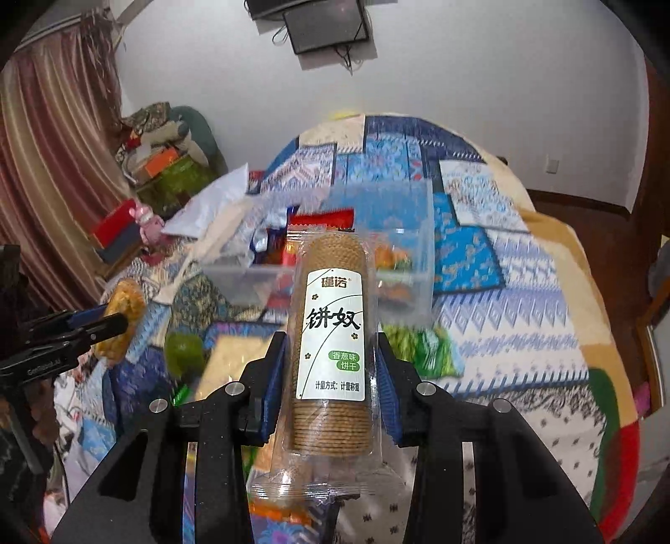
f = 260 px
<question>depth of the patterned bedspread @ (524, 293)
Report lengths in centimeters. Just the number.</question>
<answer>21.0</answer>
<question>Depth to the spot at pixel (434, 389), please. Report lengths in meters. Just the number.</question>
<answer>0.074</answer>
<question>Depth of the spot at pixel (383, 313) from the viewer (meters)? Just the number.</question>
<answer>0.230</answer>
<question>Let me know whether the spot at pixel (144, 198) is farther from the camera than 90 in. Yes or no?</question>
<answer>no</answer>
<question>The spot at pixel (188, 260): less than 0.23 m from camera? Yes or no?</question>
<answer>no</answer>
